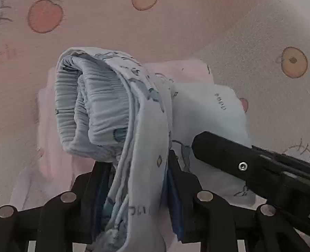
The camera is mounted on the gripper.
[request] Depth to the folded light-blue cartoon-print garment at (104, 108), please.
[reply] Around 85 mm.
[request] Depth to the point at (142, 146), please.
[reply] Around 81 mm.
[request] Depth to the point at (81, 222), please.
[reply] Around 68 mm.
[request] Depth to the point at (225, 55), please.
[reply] Around 387 mm.
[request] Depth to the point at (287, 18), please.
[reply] Around 296 mm.
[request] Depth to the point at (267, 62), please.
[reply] Around 351 mm.
